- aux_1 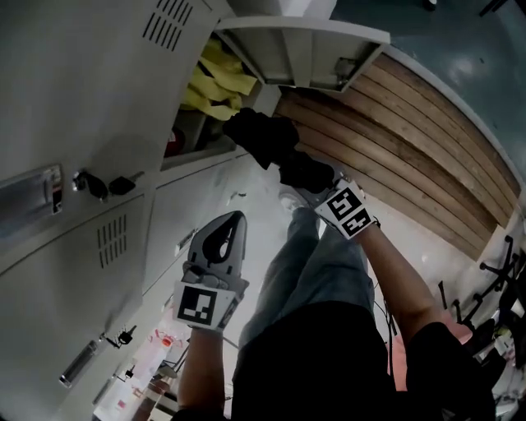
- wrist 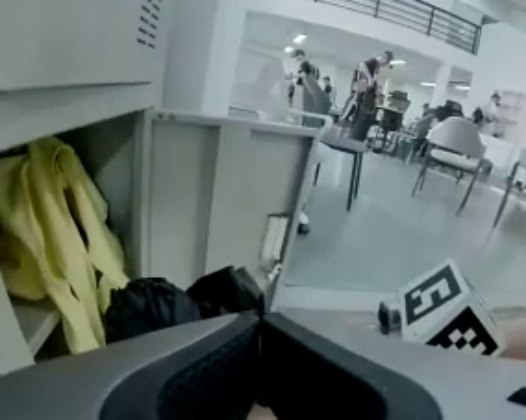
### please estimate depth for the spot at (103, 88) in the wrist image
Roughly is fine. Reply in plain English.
The spot at (103, 88) in the wrist image sits 20 cm from the camera.

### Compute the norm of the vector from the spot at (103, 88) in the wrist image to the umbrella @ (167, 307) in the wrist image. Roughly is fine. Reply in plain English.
The direct distance between the spot at (103, 88) in the wrist image and the umbrella @ (167, 307) in the wrist image works out to 20 cm.

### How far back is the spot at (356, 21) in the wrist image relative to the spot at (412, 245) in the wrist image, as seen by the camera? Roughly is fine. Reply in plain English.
The depth gap between the spot at (412, 245) in the wrist image and the farther spot at (356, 21) in the wrist image is 323 cm.

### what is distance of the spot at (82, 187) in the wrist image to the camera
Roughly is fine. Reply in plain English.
From the lens, the spot at (82, 187) in the wrist image is about 32 cm away.

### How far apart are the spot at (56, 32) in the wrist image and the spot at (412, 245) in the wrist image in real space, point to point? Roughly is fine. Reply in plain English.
The spot at (56, 32) in the wrist image and the spot at (412, 245) in the wrist image sit about 177 cm from each other.

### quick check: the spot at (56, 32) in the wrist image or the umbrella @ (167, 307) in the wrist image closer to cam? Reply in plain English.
Looking at the spot at (56, 32) in the wrist image and the umbrella @ (167, 307) in the wrist image, the camera sits closer to the spot at (56, 32) in the wrist image.

